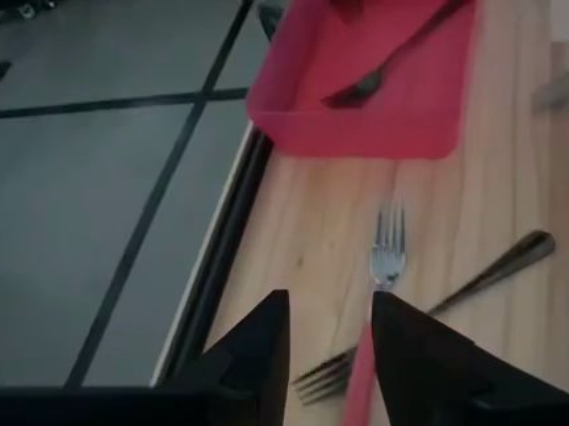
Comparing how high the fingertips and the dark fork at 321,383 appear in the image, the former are higher.
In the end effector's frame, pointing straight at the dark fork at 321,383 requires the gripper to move down.
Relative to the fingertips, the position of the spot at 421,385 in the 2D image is lower.
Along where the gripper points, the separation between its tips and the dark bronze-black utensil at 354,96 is 35.2cm.
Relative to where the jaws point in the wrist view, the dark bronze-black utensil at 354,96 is 4.6cm up.
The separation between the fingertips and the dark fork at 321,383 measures 21.1cm.
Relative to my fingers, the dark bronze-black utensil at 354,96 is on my right.
